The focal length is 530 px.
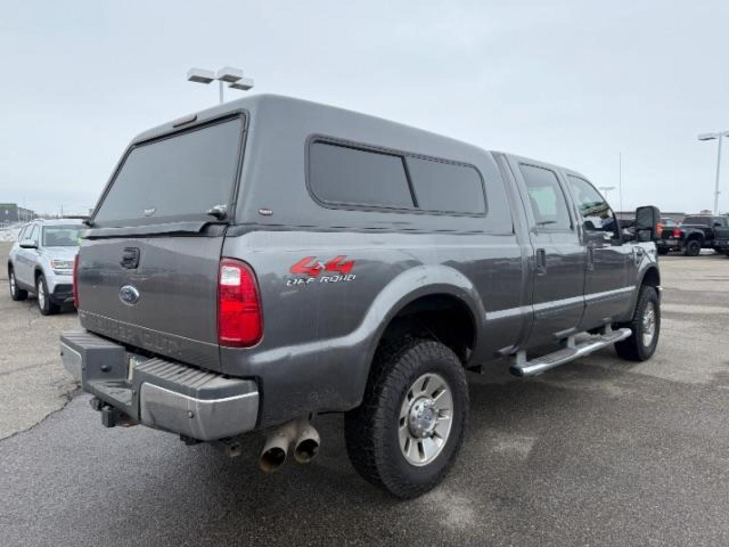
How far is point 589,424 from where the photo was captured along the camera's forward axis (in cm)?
396

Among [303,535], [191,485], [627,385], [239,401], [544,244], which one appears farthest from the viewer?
[627,385]

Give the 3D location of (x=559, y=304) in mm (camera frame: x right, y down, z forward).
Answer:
(1489, 238, 4090)

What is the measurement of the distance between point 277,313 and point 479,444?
2022mm

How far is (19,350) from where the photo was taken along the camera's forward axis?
628 cm

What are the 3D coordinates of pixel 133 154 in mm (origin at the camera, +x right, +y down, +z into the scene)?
(-1488, -764, 3441)

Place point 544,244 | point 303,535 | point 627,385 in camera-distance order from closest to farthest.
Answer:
point 303,535 < point 544,244 < point 627,385

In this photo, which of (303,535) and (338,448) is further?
(338,448)

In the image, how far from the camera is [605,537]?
2.52 metres

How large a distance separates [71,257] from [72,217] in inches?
162

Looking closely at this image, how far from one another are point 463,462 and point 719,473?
58.3 inches

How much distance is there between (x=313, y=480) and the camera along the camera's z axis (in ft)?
10.2

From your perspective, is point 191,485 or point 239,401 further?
point 191,485

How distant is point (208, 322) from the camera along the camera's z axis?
228 cm

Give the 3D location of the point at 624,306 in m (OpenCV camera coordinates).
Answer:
(2.50, 0.32, 5.14)

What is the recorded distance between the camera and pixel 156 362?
2.57 metres

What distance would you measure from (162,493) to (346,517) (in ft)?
3.46

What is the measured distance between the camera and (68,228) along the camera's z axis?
9477 mm

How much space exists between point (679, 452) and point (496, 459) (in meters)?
1.21

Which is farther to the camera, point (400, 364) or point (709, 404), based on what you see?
point (709, 404)

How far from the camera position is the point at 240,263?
220 centimetres

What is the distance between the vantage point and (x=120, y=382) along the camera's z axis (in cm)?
282

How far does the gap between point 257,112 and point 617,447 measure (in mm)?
3063
